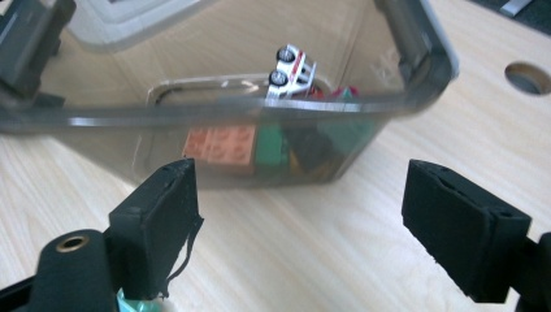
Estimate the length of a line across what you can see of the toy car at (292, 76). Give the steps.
Actual size: about 3.4 cm
Endpoints: (276, 70), (312, 83)
Apparent size = sqrt((312 - 276)^2 + (83 - 70)^2) = 38 px
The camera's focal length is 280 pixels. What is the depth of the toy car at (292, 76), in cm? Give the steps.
Distance = focal length * actual size / apparent size = 280 * 3.4 / 38 = 25.1 cm
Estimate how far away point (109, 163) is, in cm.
19.3
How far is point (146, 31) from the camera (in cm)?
33.3
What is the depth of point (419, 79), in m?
0.14
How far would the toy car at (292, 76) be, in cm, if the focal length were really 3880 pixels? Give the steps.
Distance = focal length * actual size / apparent size = 3880 * 3.4 / 38 = 347.2 cm
